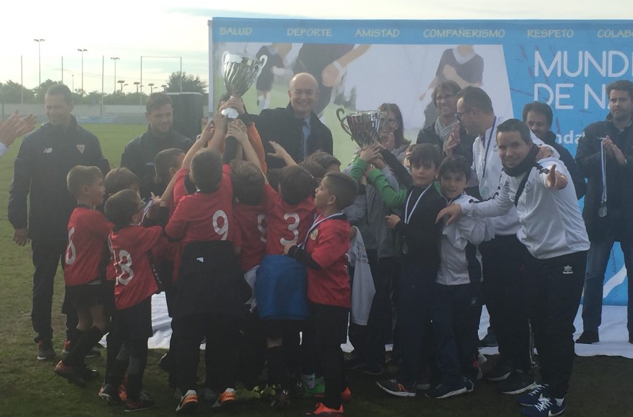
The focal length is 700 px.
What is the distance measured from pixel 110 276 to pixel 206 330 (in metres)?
0.67

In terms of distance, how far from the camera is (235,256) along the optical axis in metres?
3.83

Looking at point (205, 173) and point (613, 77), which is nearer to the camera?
point (205, 173)

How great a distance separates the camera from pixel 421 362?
4.28 metres

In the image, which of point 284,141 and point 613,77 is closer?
point 284,141

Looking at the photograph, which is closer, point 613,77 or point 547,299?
point 547,299

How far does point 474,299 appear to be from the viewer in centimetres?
425

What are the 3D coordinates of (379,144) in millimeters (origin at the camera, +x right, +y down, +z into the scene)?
(372, -377, 4148)

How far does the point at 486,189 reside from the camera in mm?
4426

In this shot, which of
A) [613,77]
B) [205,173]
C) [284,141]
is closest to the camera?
[205,173]

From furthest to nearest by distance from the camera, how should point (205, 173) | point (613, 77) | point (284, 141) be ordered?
1. point (613, 77)
2. point (284, 141)
3. point (205, 173)

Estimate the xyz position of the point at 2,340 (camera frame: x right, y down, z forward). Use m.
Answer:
(-2.28, 0.96, 5.09)

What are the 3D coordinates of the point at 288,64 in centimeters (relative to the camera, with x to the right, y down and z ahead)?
(-24, -125, 609)

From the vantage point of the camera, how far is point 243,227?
394 centimetres

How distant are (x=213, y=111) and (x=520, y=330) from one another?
3055 millimetres

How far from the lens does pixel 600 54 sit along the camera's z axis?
5.93 metres

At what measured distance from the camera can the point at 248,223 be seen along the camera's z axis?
12.9ft

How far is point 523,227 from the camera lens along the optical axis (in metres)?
3.90

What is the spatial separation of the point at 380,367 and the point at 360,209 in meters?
1.02

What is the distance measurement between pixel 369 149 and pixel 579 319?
2954 mm

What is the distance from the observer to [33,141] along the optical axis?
478cm

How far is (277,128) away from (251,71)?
2.15 ft

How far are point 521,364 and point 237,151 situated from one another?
215cm
